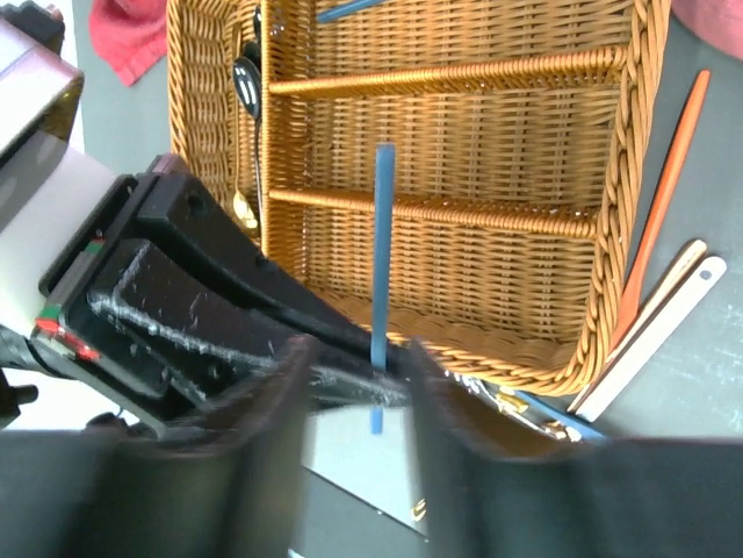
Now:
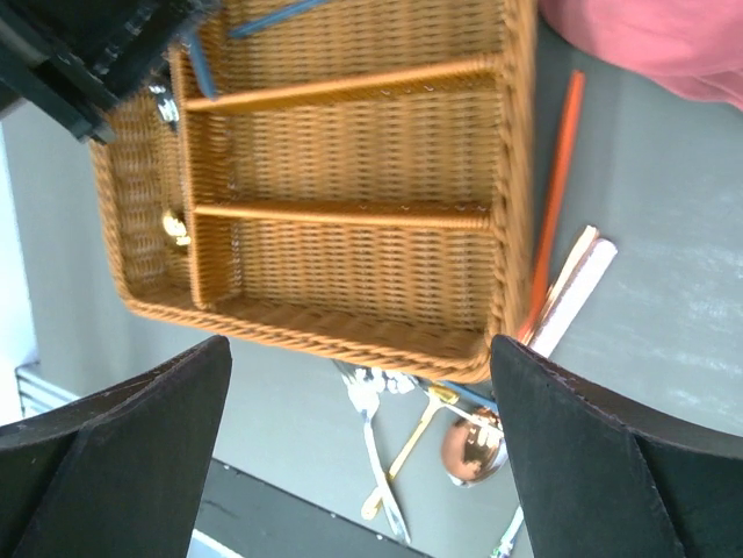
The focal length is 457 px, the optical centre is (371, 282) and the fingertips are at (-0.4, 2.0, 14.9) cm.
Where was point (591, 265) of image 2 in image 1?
[694, 282]
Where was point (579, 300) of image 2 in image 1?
[676, 318]
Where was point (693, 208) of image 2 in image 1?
out of view
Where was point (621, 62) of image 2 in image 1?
out of view
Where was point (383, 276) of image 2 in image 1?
[457, 275]
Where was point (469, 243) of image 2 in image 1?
[556, 248]
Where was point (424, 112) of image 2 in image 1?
[517, 106]
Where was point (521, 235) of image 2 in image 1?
[626, 244]
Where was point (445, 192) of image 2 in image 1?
[533, 192]
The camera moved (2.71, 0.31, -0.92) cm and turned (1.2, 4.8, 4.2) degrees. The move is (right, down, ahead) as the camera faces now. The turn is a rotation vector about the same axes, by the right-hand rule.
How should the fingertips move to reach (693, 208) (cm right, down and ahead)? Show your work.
Match in image 1: out of view, so can't triangulate
Depth ≈ 26.3 cm
Right of the camera ≈ 18.9 cm
Down from the camera ≈ -4.3 cm
From the fingertips = (right, down, depth) - fingertips = (18.9, -4.3, 26.3) - (-0.4, 2.0, 14.9) = (19.3, -6.3, 11.4) cm
Between the fingers? no
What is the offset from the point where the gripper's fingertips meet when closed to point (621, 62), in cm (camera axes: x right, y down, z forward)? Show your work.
Match in image 1: out of view, so can't triangulate
Depth ≈ 24.8 cm
Right of the camera ≈ 13.8 cm
Down from the camera ≈ -12.2 cm
From the fingertips = (right, down, depth) - fingertips = (13.8, -12.2, 24.8) - (-0.4, 2.0, 14.9) = (14.2, -14.2, 9.9) cm
Between the fingers? no
